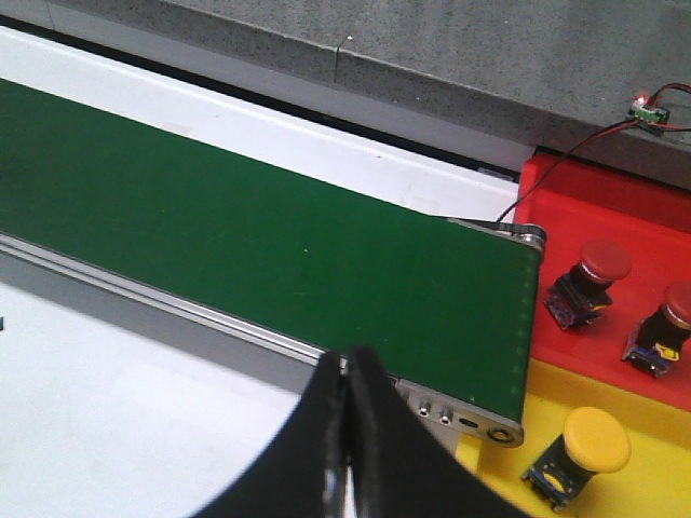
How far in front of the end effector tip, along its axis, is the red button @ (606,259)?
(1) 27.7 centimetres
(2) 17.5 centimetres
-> 1
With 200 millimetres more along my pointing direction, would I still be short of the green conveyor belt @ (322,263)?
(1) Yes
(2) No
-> 1
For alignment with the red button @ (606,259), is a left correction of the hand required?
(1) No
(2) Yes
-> 1
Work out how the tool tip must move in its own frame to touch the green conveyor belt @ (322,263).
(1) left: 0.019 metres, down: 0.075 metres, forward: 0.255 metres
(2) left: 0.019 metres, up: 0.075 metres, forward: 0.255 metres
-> 1
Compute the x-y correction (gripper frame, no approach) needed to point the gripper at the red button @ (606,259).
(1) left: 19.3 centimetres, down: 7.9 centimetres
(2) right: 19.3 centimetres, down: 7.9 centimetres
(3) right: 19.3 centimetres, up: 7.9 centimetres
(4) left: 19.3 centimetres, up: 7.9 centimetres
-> 2
